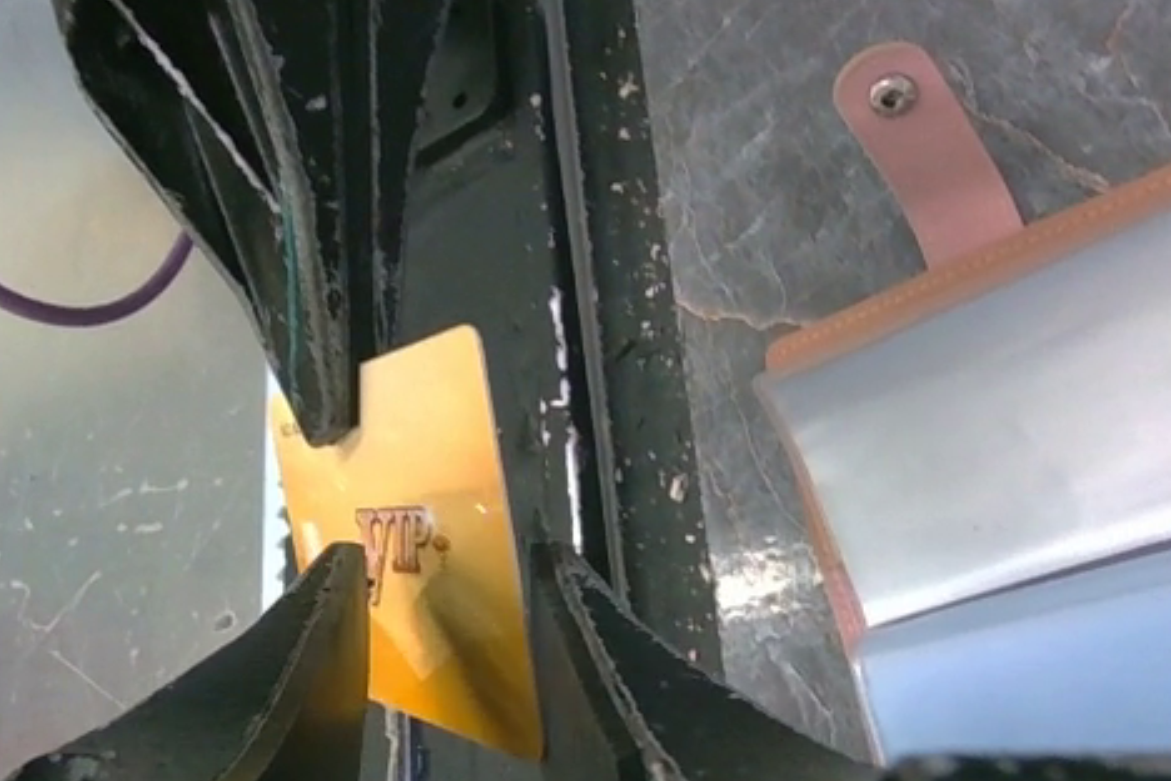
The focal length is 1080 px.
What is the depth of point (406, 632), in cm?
15.8
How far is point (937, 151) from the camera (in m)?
0.255
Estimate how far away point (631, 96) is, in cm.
32.8
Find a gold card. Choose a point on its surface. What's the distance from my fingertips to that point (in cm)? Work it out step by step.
Where the fingertips would meet: pixel (449, 561), depth ≈ 14.9 cm
Gold card: pixel (399, 494), depth ≈ 15.4 cm
Forward = object depth − fingertip depth = 15.4 − 14.9 = 0.5 cm
Right of the fingertips ≈ -0.7 cm
Down from the fingertips ≈ -0.9 cm
Straight-line distance = √(forward² + right² + down²) = √(0.5² + (-0.7)² + (-0.9)²) = 1.2 cm
